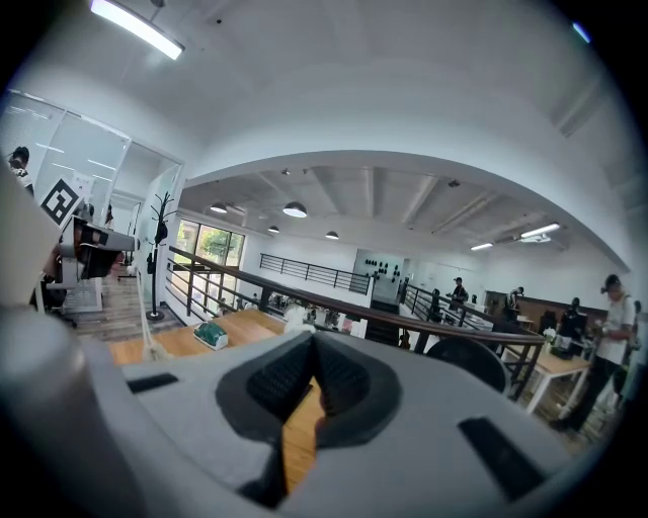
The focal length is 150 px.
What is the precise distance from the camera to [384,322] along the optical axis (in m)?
0.929

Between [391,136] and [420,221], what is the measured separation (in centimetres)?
503.0

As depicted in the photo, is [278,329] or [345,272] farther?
[345,272]

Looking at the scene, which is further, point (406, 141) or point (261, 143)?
point (261, 143)

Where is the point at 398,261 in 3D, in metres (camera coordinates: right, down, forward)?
(3.503, 0.081, 6.060)

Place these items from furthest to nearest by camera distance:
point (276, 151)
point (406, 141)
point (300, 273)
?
point (300, 273) > point (276, 151) > point (406, 141)

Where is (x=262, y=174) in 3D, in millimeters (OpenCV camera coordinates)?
(-1504, -2400, 3851)

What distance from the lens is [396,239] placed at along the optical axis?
5.653 m

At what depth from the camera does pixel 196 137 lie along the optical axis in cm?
171.2

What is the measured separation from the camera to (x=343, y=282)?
6.499m

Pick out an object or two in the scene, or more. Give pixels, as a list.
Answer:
- white knot (295, 316)

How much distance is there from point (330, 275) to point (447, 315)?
4698mm

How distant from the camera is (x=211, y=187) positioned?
451.8cm

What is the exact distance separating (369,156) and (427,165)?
0.464 m

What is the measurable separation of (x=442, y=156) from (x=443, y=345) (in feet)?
4.004

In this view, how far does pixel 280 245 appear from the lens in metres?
7.519

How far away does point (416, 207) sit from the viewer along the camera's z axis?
13.251 feet

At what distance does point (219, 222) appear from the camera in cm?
504.9
